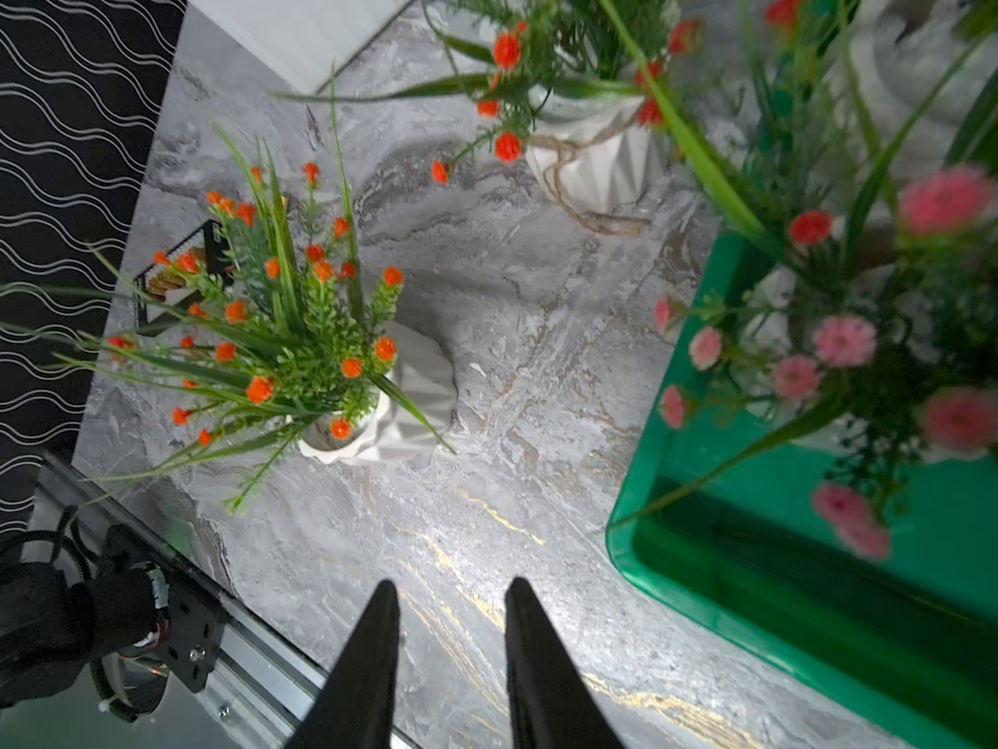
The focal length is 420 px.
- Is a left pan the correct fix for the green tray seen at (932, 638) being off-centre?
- No
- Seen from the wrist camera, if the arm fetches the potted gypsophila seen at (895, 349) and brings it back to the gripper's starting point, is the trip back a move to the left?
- Yes
